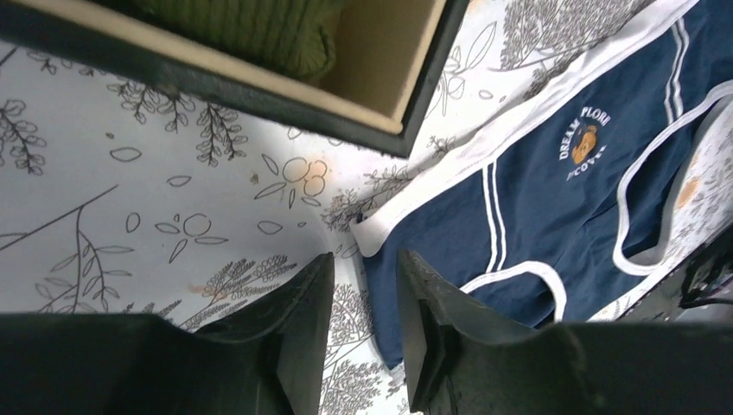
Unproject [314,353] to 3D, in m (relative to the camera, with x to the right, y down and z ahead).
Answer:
(-0.015, 0.038, 0.100)

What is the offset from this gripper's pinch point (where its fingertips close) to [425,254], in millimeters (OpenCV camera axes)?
(29, 2, 26)

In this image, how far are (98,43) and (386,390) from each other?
0.210m

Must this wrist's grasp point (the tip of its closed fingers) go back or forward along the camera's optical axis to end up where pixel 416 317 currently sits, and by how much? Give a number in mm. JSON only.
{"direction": "back", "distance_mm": 63}

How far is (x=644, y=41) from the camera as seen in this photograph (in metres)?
0.191

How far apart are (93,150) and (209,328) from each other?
6.2 centimetres

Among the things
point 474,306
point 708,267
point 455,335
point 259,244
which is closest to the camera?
point 455,335

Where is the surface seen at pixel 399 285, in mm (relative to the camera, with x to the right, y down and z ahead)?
(11, 27, 133)

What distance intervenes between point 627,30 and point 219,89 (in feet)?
0.706

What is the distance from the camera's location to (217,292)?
0.434ft

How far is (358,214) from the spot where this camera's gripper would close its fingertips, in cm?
1.8

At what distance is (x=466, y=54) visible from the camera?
5.73 inches

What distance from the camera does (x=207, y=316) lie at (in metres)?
0.134

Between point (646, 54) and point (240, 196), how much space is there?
0.220 metres

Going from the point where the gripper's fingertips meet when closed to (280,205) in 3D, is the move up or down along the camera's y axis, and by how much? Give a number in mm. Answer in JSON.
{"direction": "up", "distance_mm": 21}

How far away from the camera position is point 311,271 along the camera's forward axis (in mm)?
112

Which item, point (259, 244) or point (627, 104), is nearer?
point (259, 244)

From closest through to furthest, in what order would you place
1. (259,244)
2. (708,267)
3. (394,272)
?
1. (259,244)
2. (394,272)
3. (708,267)

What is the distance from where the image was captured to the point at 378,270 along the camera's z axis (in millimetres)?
163

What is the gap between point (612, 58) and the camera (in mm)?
187

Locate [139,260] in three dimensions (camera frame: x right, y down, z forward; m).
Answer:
(-0.071, 0.015, 0.114)

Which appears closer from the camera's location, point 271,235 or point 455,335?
point 455,335

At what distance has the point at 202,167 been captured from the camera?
11.3 cm

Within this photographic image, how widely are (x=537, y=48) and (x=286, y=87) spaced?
0.141 meters

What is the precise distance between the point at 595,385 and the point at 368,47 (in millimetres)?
83

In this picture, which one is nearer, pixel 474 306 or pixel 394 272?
pixel 474 306

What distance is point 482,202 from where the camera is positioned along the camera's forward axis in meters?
0.180
